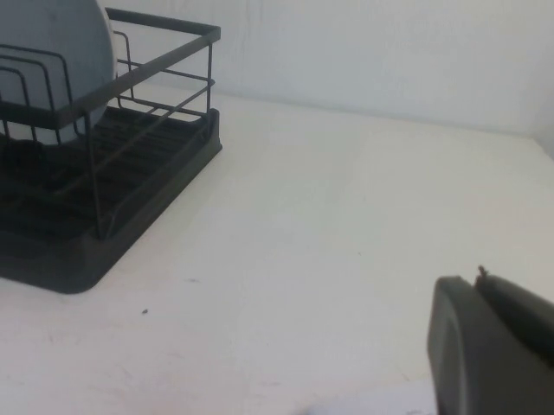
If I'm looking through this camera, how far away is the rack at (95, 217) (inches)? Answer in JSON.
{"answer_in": 14.0}
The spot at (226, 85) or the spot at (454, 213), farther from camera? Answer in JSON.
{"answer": "spot at (226, 85)"}
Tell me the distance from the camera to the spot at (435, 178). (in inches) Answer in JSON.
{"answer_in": 23.2}
